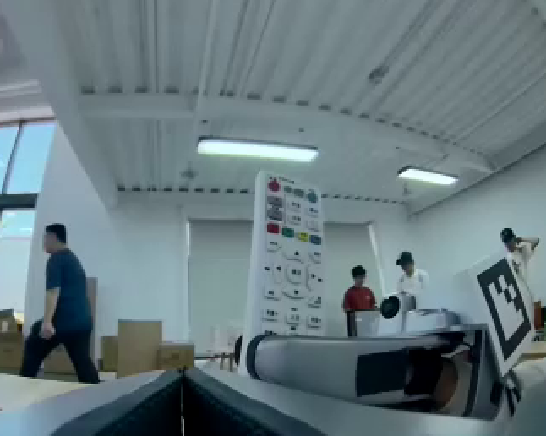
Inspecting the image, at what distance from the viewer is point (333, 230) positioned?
489.0 centimetres

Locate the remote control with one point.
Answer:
(288, 252)

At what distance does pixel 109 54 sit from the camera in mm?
1469

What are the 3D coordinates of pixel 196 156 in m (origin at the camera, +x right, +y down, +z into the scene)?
(-0.881, -0.768, 2.993)

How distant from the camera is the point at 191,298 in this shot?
3.469 metres

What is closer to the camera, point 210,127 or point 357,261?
point 210,127

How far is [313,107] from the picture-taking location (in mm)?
2579

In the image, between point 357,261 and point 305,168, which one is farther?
point 357,261

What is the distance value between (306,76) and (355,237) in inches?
137.60

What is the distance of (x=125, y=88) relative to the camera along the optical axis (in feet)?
5.941

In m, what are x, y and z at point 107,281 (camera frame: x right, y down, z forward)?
(-2.197, 0.872, 2.885)

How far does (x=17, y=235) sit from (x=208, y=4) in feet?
12.943

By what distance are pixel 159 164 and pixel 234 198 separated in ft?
4.713

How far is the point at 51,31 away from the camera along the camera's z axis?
1.017 m

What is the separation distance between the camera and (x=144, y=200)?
11.514ft

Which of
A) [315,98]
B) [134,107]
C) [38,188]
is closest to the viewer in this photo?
[134,107]

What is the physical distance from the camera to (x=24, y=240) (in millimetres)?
2546

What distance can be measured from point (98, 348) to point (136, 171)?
98.71 inches
